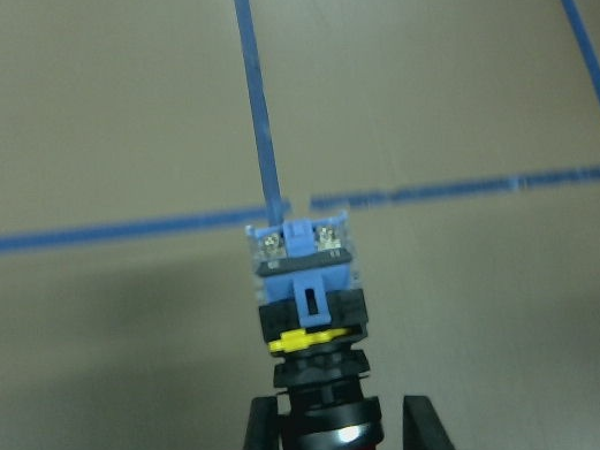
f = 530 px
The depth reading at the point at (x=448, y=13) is thirty-nine centimetres.
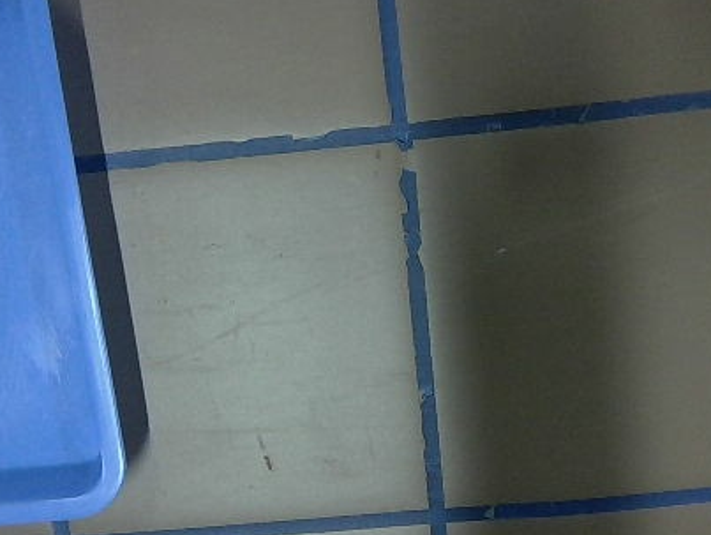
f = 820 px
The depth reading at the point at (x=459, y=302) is forty-eight centimetres.
